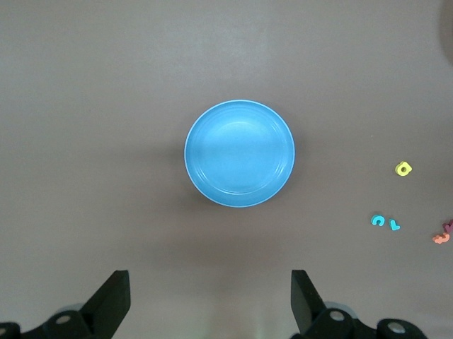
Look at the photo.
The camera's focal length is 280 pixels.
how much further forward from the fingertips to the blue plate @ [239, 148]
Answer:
roughly 35.3 cm
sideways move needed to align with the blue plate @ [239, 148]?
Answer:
3.0 cm to the right
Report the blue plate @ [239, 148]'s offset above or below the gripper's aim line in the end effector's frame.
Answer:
7.6 cm up
